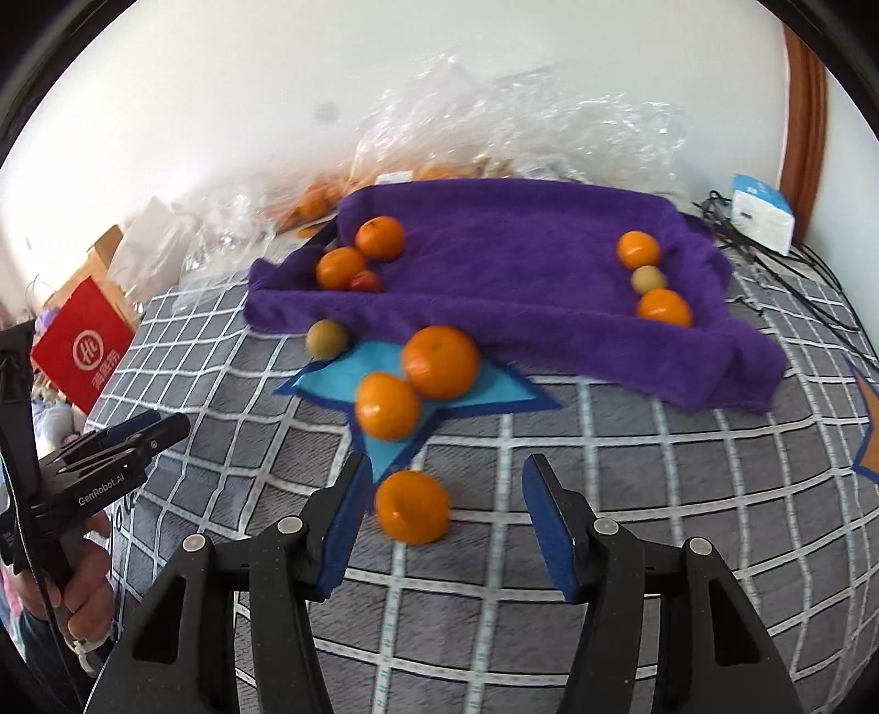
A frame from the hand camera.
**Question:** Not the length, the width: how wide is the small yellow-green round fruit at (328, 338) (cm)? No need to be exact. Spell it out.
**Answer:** three centimetres

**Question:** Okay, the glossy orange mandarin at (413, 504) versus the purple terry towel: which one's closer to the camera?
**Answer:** the glossy orange mandarin

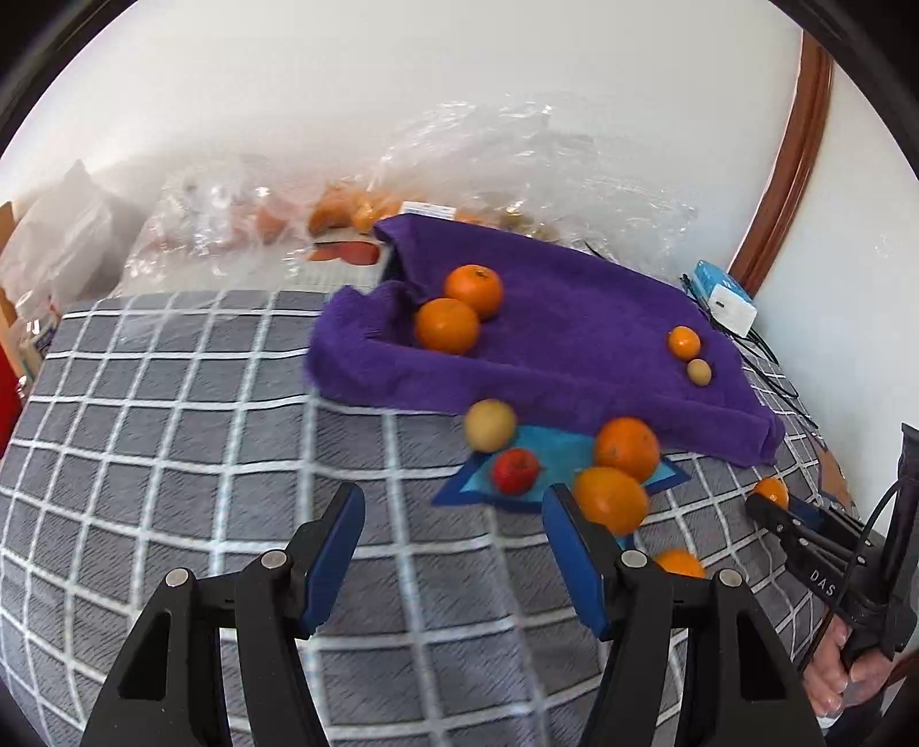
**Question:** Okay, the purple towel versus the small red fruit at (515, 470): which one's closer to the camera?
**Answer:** the small red fruit

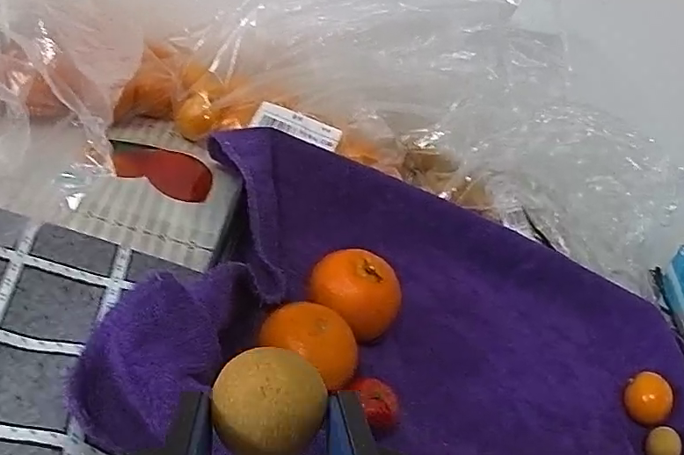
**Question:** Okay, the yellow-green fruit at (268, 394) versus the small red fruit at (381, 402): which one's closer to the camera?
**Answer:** the yellow-green fruit

